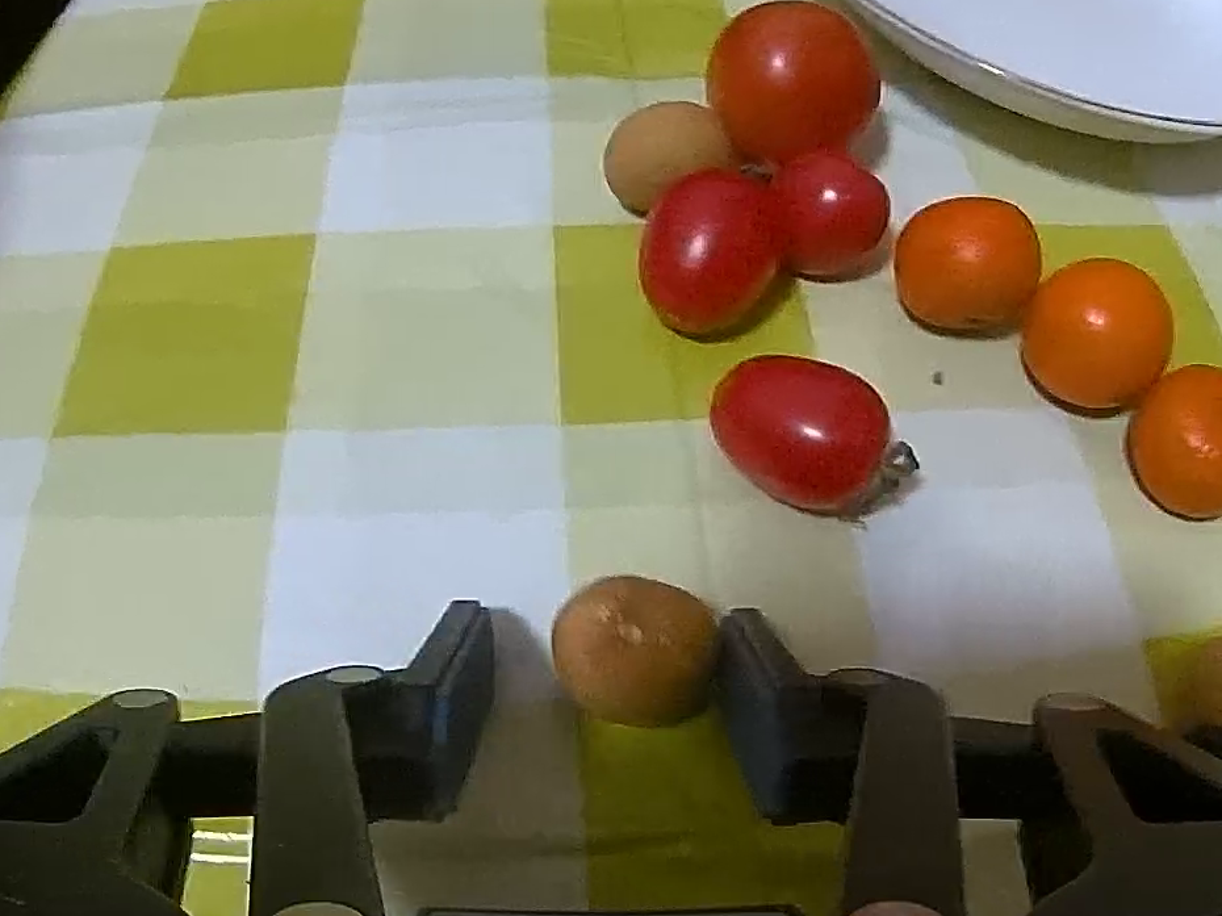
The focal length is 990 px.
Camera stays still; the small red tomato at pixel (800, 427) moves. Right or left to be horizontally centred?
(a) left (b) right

(a) left

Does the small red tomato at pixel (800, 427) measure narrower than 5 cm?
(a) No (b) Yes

(b) Yes

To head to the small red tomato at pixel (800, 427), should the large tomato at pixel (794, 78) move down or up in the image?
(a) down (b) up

(a) down

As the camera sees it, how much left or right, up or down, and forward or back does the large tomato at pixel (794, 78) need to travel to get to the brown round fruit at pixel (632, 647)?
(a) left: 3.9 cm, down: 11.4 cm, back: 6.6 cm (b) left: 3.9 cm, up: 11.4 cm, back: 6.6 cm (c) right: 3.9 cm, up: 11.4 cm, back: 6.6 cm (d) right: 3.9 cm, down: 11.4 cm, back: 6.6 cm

(a) left: 3.9 cm, down: 11.4 cm, back: 6.6 cm

